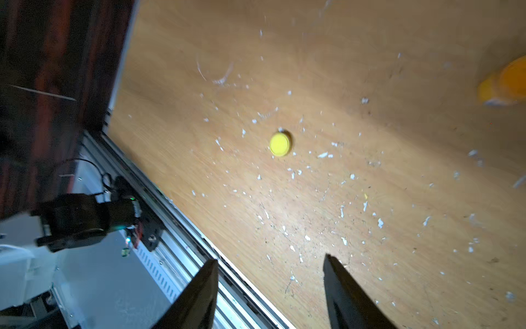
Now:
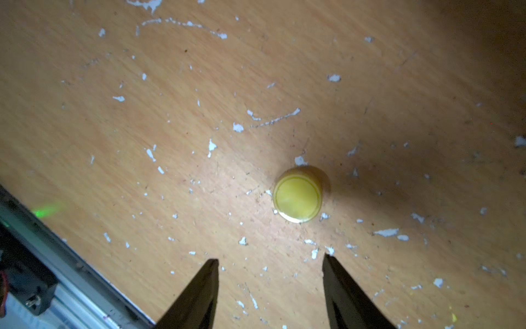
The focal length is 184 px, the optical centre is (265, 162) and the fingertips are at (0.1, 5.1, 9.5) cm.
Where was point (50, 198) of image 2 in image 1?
[168, 177]
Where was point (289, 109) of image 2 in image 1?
[274, 108]
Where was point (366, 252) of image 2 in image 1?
[315, 168]
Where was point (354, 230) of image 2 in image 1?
[308, 158]
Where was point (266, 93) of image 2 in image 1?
[264, 104]
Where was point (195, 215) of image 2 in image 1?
[236, 168]
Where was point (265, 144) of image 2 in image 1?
[265, 125]
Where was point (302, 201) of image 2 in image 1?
[281, 145]
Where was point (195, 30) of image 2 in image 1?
[236, 87]
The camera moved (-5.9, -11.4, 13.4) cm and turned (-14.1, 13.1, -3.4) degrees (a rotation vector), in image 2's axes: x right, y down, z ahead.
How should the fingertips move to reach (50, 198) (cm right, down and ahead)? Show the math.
Match in image 1: (168, 177)
Lens distortion: small
With the camera's turn undone = (168, 177) rotated by (14.1, -13.1, 3.4) degrees = (104, 122)
Parallax in y = 122 - 198 = -76 px
Pixels from centre = 122 - 162 = -40 px
Depth = (focal length · move down - pixels from centre · move ahead) / parallax = (184 · (-11.4) - (-40) · 13.4) / (-76) = (-2097.6 - (-536)) / (-76) = -1561.6 / (-76) = 20.5 cm
Right of the camera ≈ -24.1 cm
Down from the camera ≈ 3.7 cm
From the fingertips = (right, down, depth) - fingertips = (-24.1, 3.7, 20.5) - (0.1, 5.1, 9.5) = (-24.2, -1.4, 11.0) cm
Between the fingers? no
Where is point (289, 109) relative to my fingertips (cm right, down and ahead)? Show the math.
Match in image 1: (274, 108)
Lens distortion: small, but non-square pixels can throw off triangulation
Depth by eye ≈ 12.2 cm
Right of the camera ≈ 1.6 cm
Down from the camera ≈ -3.3 cm
From the fingertips = (right, down, depth) - fingertips = (1.6, -3.3, 12.2) - (0.1, 5.1, 9.5) = (1.5, -8.4, 2.7) cm
Between the fingers? no
